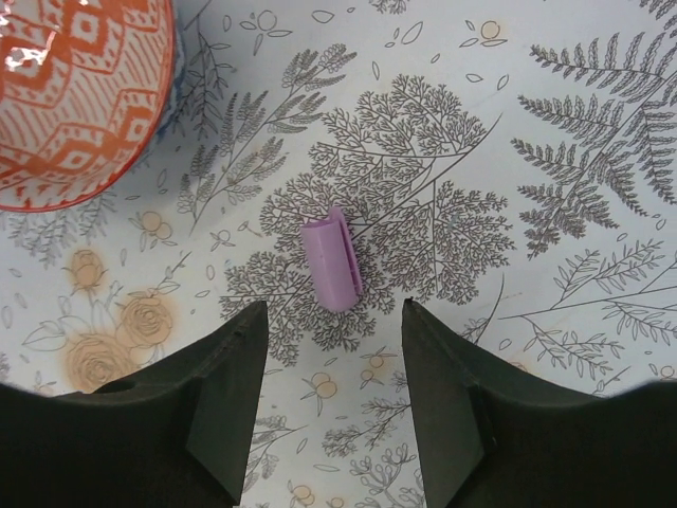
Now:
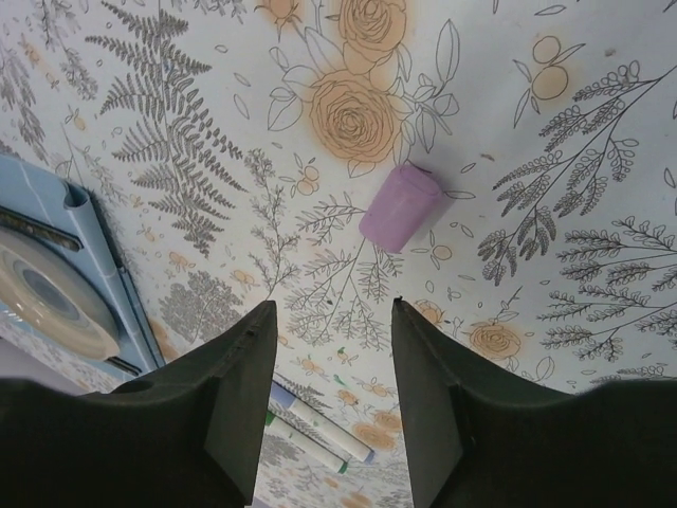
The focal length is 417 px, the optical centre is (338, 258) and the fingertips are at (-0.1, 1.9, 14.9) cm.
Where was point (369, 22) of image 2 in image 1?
[144, 322]
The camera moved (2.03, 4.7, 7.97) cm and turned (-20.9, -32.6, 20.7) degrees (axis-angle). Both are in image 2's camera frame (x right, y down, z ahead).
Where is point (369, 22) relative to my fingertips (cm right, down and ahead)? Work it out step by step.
Match in image 1: (144, 322)
Lens distortion: small
With the camera's turn undone = (144, 322) rotated by (20.9, 32.6, -20.7) degrees = (397, 186)
Disparity in y = 186 - 22 = 164 px
Pixels from centre = 186 - 258 = -72 px
Depth = (focal length * move down - pixels from centre * move ahead) / disparity = (417 * 4.7 - (-72) * 7.97) / 164 = (1959.9 - (-573.84)) / 164 = 2533.74 / 164 = 15.4 cm
Right of the camera = (x - centre x) * depth / focal length = (369 - 338) * 15.4 / 417 = 1.1 cm
Down from the camera = (y - centre y) * depth / focal length = (22 - 258) * 15.4 / 417 = -8.7 cm
Offset = (right, down, depth) - fingertips = (1.1, -8.7, 15.4) - (-0.1, 1.9, 14.9) = (1.2, -10.6, 0.5) cm
Between the fingers? no
